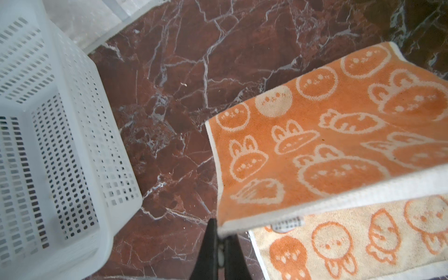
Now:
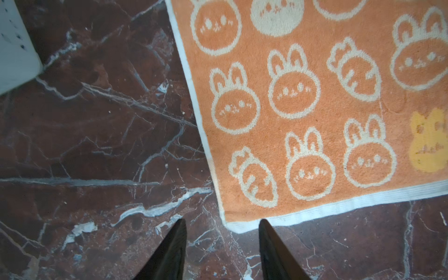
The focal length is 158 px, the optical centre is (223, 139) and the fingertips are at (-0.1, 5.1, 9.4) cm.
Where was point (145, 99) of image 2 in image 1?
[208, 219]
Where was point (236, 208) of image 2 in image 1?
out of view
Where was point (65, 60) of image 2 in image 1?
[156, 193]
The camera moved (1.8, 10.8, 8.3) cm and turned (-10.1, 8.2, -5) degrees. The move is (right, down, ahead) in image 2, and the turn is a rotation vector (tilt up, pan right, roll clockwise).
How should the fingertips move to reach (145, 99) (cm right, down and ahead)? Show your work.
Same point in image 1: (208, 219)
Lens distortion: small, but non-square pixels can throw off triangulation
Estimated depth ≈ 17.1 cm
Right of the camera ≈ -8.4 cm
Down from the camera ≈ -4.0 cm
From the fingertips = (right, down, depth) - fingertips = (-8.4, -4.0, 17.1) - (-0.1, 5.1, 9.4) = (-8.3, -9.1, 7.7) cm
Between the fingers? no
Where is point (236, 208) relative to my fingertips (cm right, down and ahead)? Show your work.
Same point in image 1: out of view, so can't triangulate
Estimated depth ≈ 16.7 cm
Right of the camera ≈ 1.4 cm
Down from the camera ≈ 6.8 cm
From the fingertips = (right, down, depth) - fingertips = (1.4, 6.8, 16.7) - (-0.1, 5.1, 9.4) = (1.5, 1.7, 7.3) cm
Between the fingers? no
